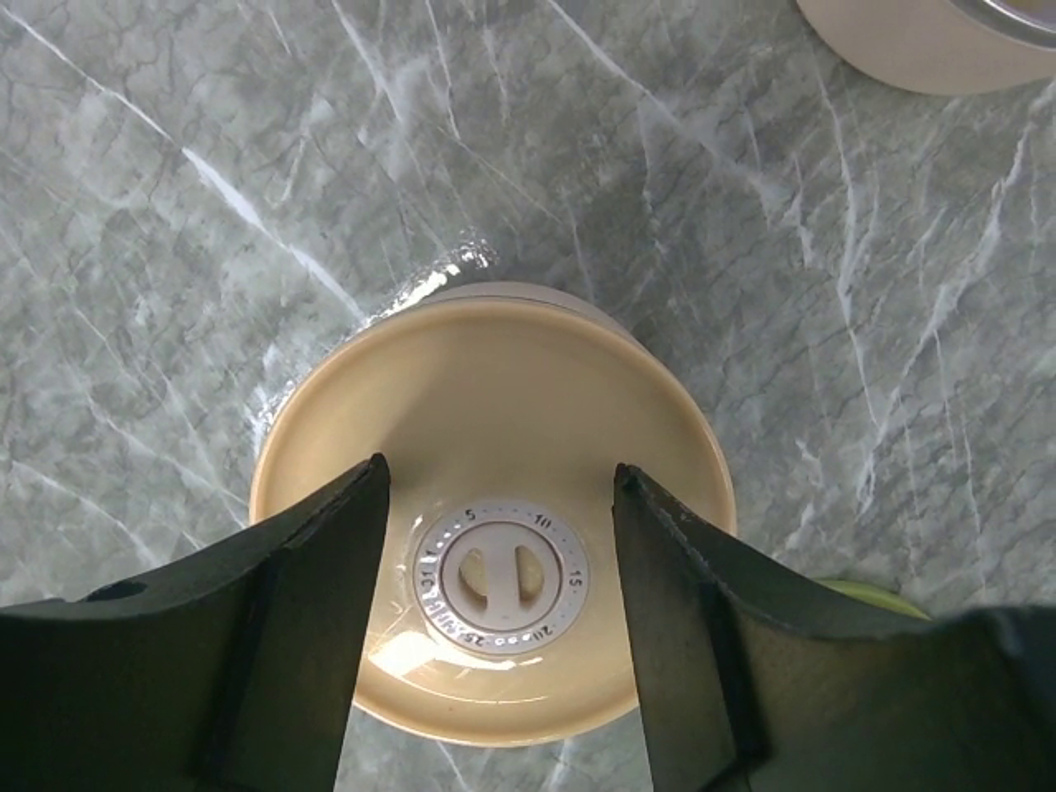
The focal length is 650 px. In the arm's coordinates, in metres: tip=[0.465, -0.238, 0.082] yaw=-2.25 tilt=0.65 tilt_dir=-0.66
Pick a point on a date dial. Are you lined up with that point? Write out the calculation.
Date dial: at (497, 578)
Going straight down, the gripper lands at: (500, 473)
Gap right in the picture ≈ -0.002 m
Gap up in the picture ≈ -0.028 m
Picture right, in the arm's axes = (cos(yaw), sin(yaw)) = (cos(-2.25), sin(-2.25)) = (-0.628, -0.778)
Picture up, in the arm's axes = (-sin(yaw), cos(yaw)) = (0.778, -0.628)
Move = gap right × picture right + gap up × picture up = -0.002 × (-0.628, -0.778) + (-0.028) × (0.778, -0.628) = (-0.021, 0.019) m
Target = tip + move = (0.465, -0.238) + (-0.021, 0.019) = (0.444, -0.219) m
Distance to move = √((-0.021)² + 0.019²) = 0.028 m
Lined up (within 0.02 m)? 0.028 ≥ 0.02, so no
